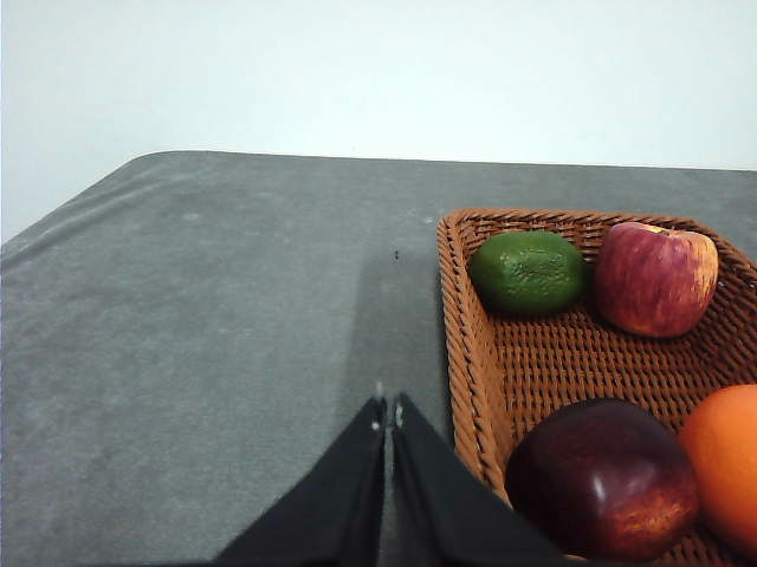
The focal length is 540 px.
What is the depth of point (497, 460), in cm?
20.2
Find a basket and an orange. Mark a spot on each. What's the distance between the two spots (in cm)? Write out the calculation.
Basket: at (473, 343), depth: about 25.9 cm
Orange: at (728, 462), depth: about 20.6 cm
Gap in the image plane: about 9.7 cm
Depth gap = 25.9 - 20.6 = 5.3 cm
Total distance = sqrt(gap in the image plane^2 + depth gap^2) = sqrt(9.7^2 + 5.3^2) = 11.1 cm
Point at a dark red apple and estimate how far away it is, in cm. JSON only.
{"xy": [603, 478], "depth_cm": 19.0}
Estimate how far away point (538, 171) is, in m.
0.708
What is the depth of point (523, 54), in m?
0.669
